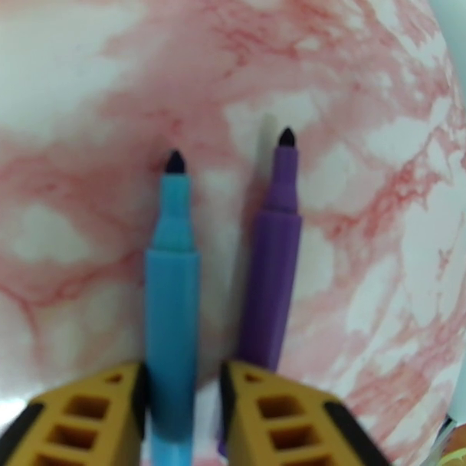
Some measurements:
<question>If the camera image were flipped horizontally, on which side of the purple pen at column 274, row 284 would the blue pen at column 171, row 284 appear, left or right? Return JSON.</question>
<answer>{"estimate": "right"}</answer>
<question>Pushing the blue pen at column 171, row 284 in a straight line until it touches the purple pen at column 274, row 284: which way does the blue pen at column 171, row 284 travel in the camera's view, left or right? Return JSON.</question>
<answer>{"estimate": "right"}</answer>
